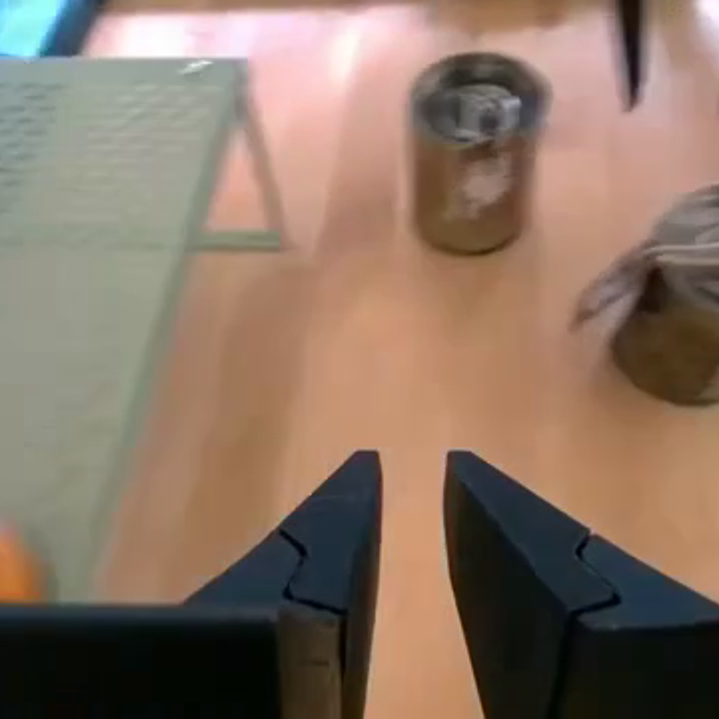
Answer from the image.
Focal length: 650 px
### Say the gripper slides left. Does it end up farther from the silver-lidded jar at (478, 96)?
yes

### If the gripper moves 42 centimeters forward, will its fingertips overshoot the silver-lidded jar at (478, 96)?
yes

